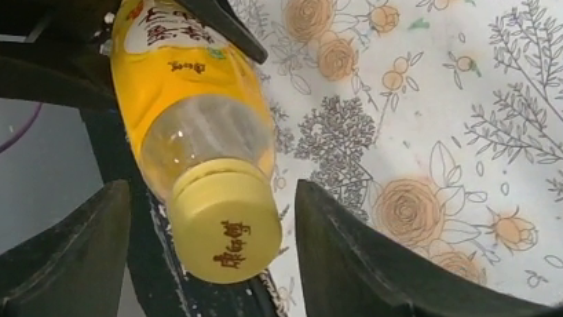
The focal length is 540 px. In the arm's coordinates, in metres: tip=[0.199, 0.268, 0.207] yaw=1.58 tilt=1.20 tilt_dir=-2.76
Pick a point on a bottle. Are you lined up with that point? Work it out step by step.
Bottle: at (197, 119)
Where the gripper would land, going straight down: (212, 191)
Offset right in the picture ≈ -0.017 m
Offset up in the picture ≈ 0.024 m
Picture right, in the arm's axes = (cos(yaw), sin(yaw)) = (cos(1.58), sin(1.58)) = (-0.009, 1.000)
Picture up, in the arm's axes = (-sin(yaw), cos(yaw)) = (-1.000, -0.009)
Move = offset right × picture right + offset up × picture up = -0.017 × (-0.009, 1.000) + 0.024 × (-1.000, -0.009) = (-0.024, -0.017) m
Goal = tip + move = (0.199, 0.268) + (-0.024, -0.017) = (0.175, 0.251) m
Length of the move = √((-0.024)² + (-0.017)²) = 0.029 m
Lined up (within 0.02 m)? 0.029 ≥ 0.02, so no
